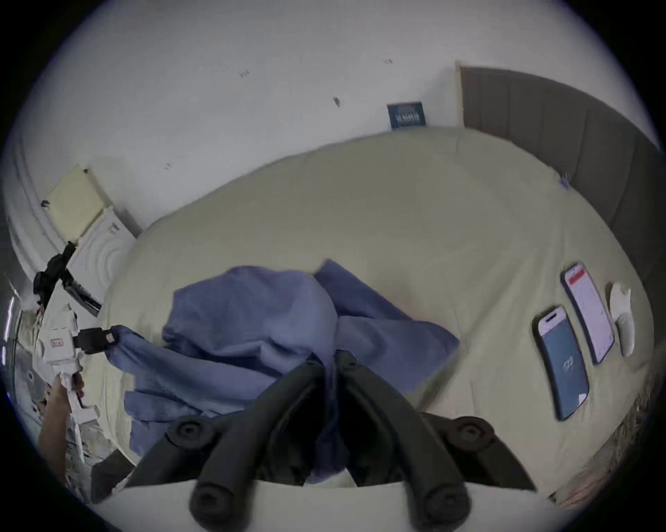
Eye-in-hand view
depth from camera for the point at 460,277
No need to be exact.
about 0.23 meters
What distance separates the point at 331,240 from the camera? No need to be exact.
about 0.34 meters
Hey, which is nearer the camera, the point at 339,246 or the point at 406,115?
the point at 339,246
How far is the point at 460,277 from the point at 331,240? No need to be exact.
about 0.21 meters
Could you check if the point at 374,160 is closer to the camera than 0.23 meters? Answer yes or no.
no
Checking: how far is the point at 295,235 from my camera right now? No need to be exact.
about 0.37 meters
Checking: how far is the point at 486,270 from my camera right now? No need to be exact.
about 0.22 meters
